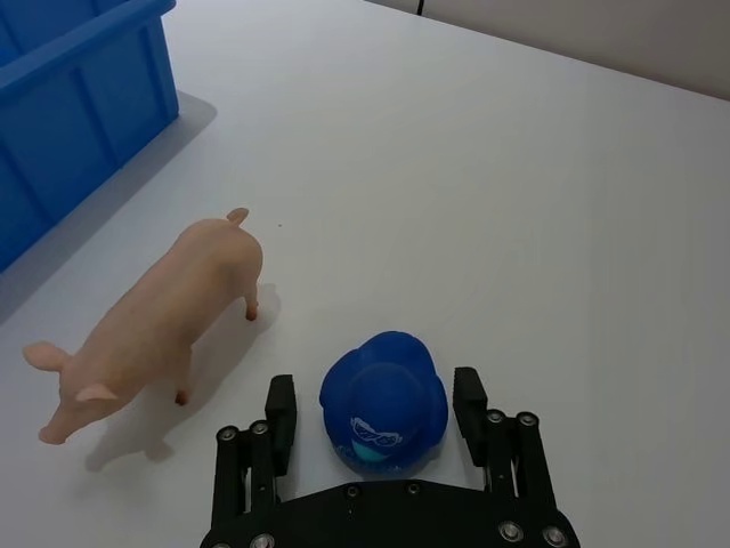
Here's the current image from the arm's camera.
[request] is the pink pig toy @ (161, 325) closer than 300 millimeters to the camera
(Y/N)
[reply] Y
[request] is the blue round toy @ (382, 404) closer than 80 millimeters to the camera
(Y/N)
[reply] N
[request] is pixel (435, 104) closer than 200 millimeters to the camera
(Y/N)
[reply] N
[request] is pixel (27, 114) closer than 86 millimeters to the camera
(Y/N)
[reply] N
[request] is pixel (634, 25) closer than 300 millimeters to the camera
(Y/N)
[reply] N
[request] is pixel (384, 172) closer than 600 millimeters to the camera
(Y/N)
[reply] Y
